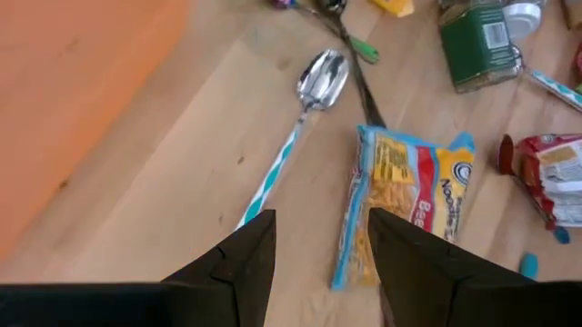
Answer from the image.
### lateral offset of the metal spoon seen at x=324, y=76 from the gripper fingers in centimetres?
right 1.6 cm

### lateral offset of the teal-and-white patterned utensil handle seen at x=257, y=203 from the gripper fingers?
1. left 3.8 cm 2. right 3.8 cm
1.

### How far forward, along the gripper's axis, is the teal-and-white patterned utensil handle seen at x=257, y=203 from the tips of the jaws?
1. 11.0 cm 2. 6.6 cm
1.

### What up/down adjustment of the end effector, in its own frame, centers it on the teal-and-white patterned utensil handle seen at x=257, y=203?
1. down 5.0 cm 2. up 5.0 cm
1.

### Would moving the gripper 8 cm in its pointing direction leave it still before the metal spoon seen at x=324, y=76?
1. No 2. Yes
2.

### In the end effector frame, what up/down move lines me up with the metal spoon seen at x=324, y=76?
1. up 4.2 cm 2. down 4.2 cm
1.

